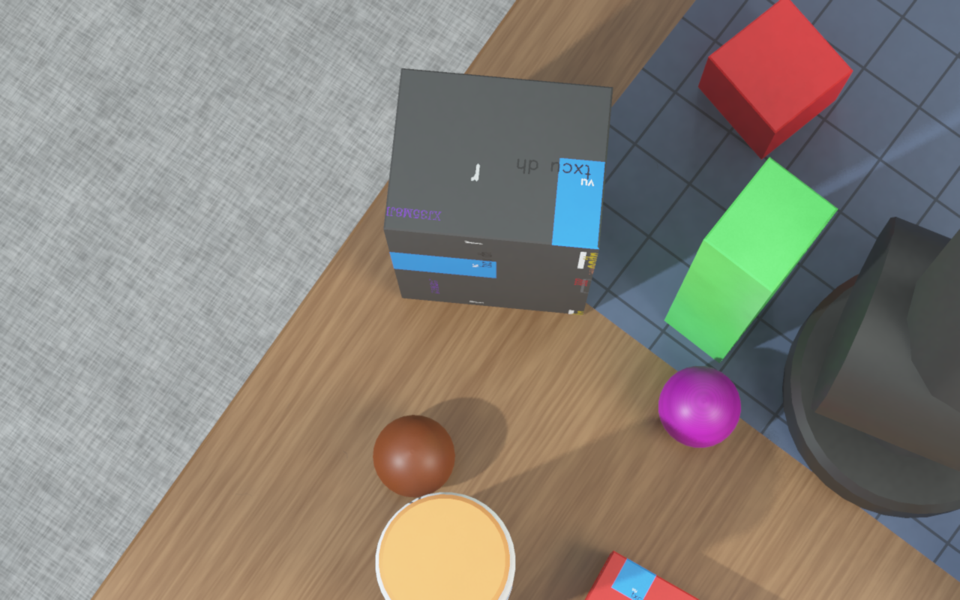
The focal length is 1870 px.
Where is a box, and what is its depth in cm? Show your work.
Position in the image: (747, 258)
Opposite edges: (708, 232), (779, 287)
Apparent size = √((779 − 708)² + (287 − 232)²) = 90 px
Actual size ≈ 3.6 cm
Depth = focal length × actual size ÷ apparent size = 1870 × 3.6 ÷ 90 = 74.8 cm
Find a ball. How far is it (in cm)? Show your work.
Position in the image: (699, 406)
Opposite edges: (658, 406), (740, 406)
Apparent size = 740 − 658 = 82 px
Actual size ≈ 3.9 cm
Depth = focal length × actual size ÷ apparent size = 1870 × 3.9 ÷ 82 = 88.9 cm
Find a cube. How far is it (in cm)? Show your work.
Position in the image: (773, 77)
Opposite edges: (726, 118), (821, 35)
Apparent size = √((821 − 726)² + (118 − 35)²) = 126 px
Actual size ≈ 6.4 cm
Depth = focal length × actual size ÷ apparent size = 1870 × 6.4 ÷ 126 = 95.0 cm
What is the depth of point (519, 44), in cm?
96.4
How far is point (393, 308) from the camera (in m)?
0.94
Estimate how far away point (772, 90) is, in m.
0.91
